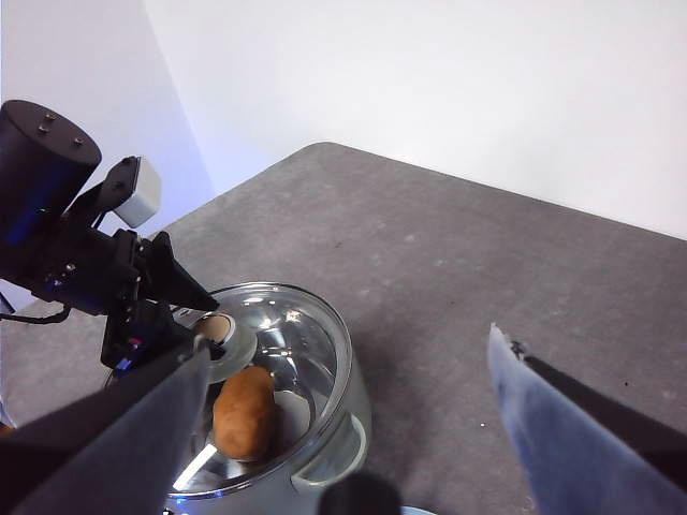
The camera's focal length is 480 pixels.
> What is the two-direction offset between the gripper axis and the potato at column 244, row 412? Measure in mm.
Left 101 mm, down 230 mm.
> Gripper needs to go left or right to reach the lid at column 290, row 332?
Left.
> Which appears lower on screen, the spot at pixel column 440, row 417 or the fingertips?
The spot at pixel column 440, row 417.
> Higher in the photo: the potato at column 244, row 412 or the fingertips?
The fingertips.
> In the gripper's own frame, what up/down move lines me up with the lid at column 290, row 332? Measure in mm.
Down 205 mm.
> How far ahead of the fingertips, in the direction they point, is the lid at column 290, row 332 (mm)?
About 362 mm.
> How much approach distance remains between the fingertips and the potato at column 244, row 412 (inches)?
About 10.1 in.
